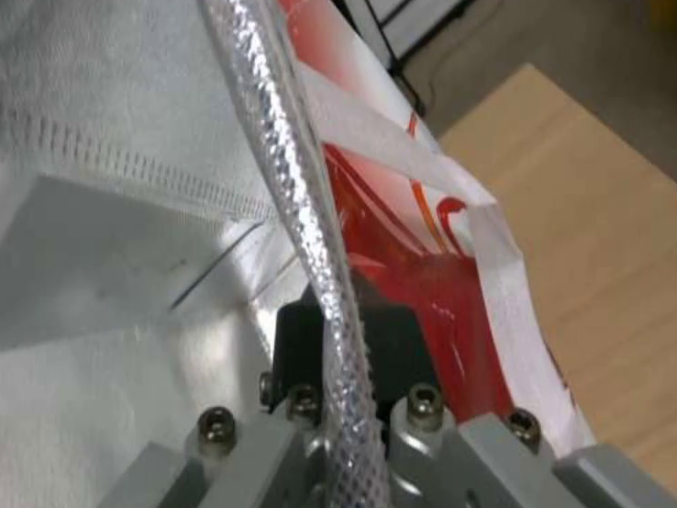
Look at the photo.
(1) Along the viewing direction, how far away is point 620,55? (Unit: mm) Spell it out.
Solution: One thousand seven hundred eighty millimetres
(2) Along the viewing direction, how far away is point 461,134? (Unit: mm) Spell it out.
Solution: Seven hundred forty-six millimetres
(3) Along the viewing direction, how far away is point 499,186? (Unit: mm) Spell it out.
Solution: Six hundred eighteen millimetres
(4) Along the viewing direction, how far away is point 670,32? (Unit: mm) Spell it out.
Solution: One thousand six hundred ninety-two millimetres
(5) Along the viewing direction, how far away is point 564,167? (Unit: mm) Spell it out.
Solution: Five hundred sixty-eight millimetres
